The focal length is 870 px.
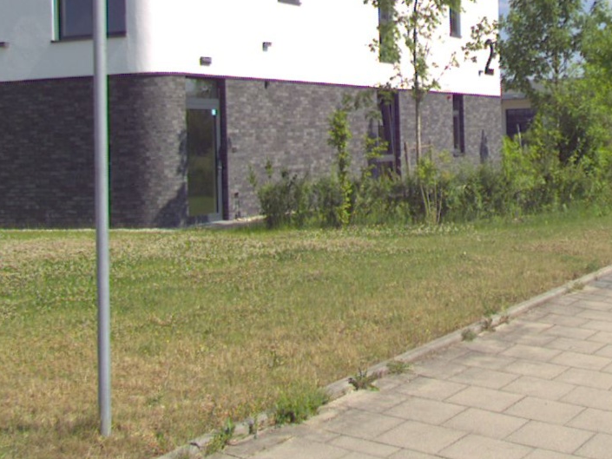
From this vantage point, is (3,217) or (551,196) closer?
(551,196)

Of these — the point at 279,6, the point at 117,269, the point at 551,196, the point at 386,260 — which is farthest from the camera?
the point at 279,6

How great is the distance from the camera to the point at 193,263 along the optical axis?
10.6 metres

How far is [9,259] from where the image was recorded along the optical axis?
1229cm

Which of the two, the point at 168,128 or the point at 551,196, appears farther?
the point at 168,128

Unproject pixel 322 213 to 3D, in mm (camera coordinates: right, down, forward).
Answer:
(291, -275, 14341)

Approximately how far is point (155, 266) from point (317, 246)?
2.01m

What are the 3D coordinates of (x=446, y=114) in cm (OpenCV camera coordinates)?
(429, -339, 2597)

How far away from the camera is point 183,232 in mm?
15745

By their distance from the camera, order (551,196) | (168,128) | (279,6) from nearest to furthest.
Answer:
(551,196) < (168,128) < (279,6)

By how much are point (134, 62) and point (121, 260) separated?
19.7ft

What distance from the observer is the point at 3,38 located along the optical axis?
17.7 metres

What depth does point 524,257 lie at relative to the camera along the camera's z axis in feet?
31.9

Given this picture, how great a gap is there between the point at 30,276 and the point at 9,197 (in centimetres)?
795

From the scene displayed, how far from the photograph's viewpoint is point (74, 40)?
17131 millimetres

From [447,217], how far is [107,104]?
23.2 ft

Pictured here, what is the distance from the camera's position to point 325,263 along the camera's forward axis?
988cm

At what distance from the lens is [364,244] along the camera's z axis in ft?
37.2

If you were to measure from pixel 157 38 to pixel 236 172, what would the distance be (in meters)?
3.23

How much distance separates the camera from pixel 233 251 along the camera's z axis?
1158cm

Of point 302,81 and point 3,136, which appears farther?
point 302,81

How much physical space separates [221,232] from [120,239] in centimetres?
181

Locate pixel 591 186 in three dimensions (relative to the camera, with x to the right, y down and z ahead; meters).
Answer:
(4.99, -0.70, 14.76)
